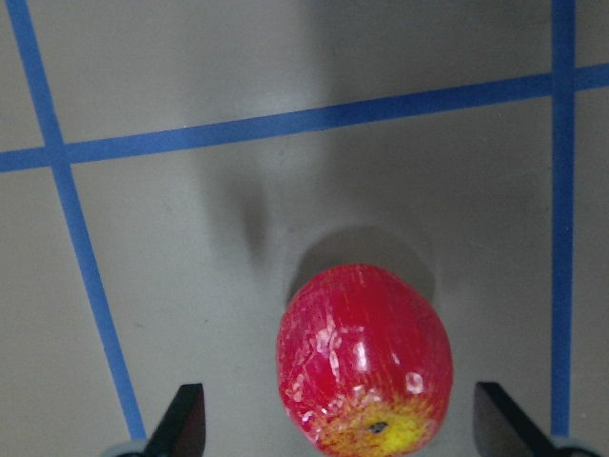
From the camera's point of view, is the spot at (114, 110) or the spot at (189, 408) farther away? The spot at (114, 110) lies farther out.
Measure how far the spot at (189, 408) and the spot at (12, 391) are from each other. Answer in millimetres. Approximately 191 millimetres.
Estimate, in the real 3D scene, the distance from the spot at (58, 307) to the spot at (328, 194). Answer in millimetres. approx 158 millimetres
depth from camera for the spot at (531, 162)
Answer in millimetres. 203 millimetres, roughly.
